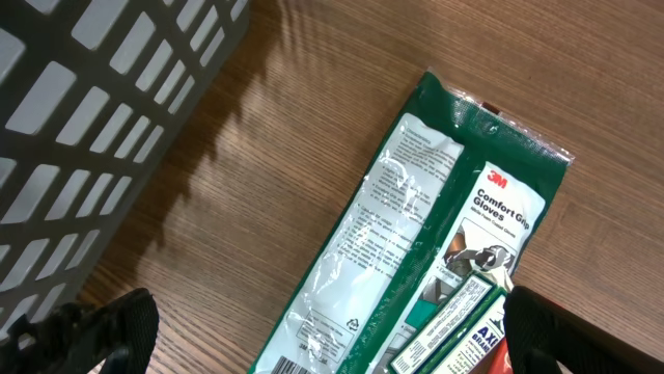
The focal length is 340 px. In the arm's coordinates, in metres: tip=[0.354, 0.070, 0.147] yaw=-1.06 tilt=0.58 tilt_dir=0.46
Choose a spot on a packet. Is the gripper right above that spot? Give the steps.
Packet: pixel (358, 290)
Where the gripper would land: (325, 261)
Error right in the picture ≈ 0.022 m
Error up in the picture ≈ -0.019 m
Picture right, in the arm's axes = (cos(yaw), sin(yaw)) = (cos(-1.06), sin(-1.06)) = (0.489, -0.872)
Picture up, in the arm's axes = (-sin(yaw), cos(yaw)) = (0.872, 0.489)
Move = error right × picture right + error up × picture up = 0.022 × (0.489, -0.872) + (-0.019) × (0.872, 0.489) = (-0.006, -0.028) m
New position = tip + move = (0.354, 0.070) + (-0.006, -0.028) = (0.348, 0.042) m
Length of the move = √((-0.006)² + (-0.028)²) = 0.029 m
Lined up (within 0.02 m)? 0.029 ≥ 0.02, so no
